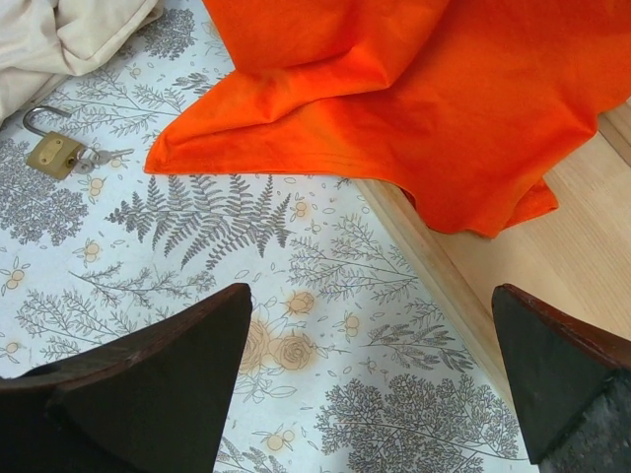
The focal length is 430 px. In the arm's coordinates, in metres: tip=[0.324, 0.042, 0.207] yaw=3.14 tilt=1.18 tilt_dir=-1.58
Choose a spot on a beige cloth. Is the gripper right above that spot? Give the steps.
Beige cloth: pixel (29, 43)
Going straight down, the gripper lands at: (368, 340)
Error right in the image ≈ -0.285 m
Error up in the image ≈ 0.239 m
Image right, in the arm's axes = (cos(yaw), sin(yaw)) = (cos(3.14), sin(3.14)) = (-1.000, 0.002)
Image up, in the arm's axes = (-sin(yaw), cos(yaw)) = (-0.002, -1.000)
Move = error right · image right + error up · image up = -0.285 · (-1.000, 0.002) + 0.239 · (-0.002, -1.000) = (0.285, -0.240) m
Goal = tip + move = (0.324, 0.042) + (0.285, -0.240) = (0.609, -0.198) m
Length of the move = √(0.285² + (-0.240)²) = 0.373 m
Lined up (within 0.02 m)? 0.373 ≥ 0.02, so no
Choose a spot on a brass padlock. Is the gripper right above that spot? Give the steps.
Brass padlock: pixel (54, 155)
Going straight down, the gripper lands at: (368, 340)
Error right in the image ≈ -0.272 m
Error up in the image ≈ 0.155 m
Image right, in the arm's axes = (cos(yaw), sin(yaw)) = (cos(3.14), sin(3.14)) = (-1.000, 0.002)
Image up, in the arm's axes = (-sin(yaw), cos(yaw)) = (-0.002, -1.000)
Move = error right · image right + error up · image up = -0.272 · (-1.000, 0.002) + 0.155 · (-0.002, -1.000) = (0.272, -0.156) m
Goal = tip + move = (0.324, 0.042) + (0.272, -0.156) = (0.596, -0.114) m
Length of the move = √(0.272² + (-0.156)²) = 0.314 m
Lined up (within 0.02 m)? 0.314 ≥ 0.02, so no
